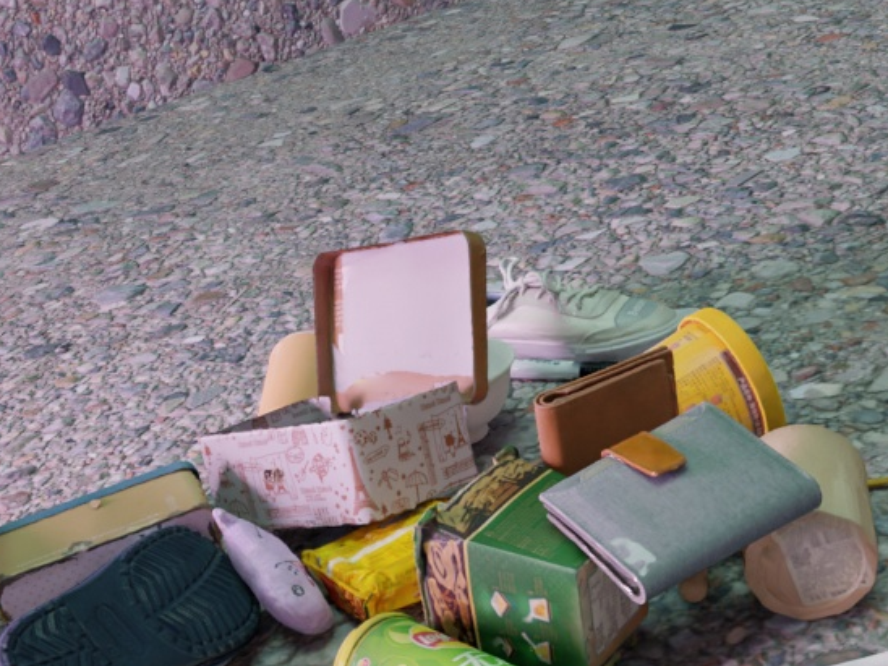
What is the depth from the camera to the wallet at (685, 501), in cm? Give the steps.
Edges: (582, 551), (771, 446)
True size across the line of sight ≈ 12.5 cm
Size in the image = √((771 - 582)² + (551 - 446)²) = 216 px
Focal length ≈ 1490 px
Depth = focal length · true size / size in the image = 1490 · 12.5 / 216 = 86.2 cm
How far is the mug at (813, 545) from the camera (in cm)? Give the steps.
Edges: (809, 425), (809, 619)
True size across the line of sight ≈ 12.2 cm
Size in the image = 619 - 425 = 194 px
Depth = focal length · true size / size in the image = 1490 · 12.2 / 194 = 93.7 cm
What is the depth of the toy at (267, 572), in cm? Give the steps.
Edges: (220, 507), (309, 635)
True size across the line of sight ≈ 10.8 cm
Size in the image = √((309 - 220)² + (635 - 507)²) = 156 px
Depth = focal length · true size / size in the image = 1490 · 10.8 / 156 = 103.2 cm
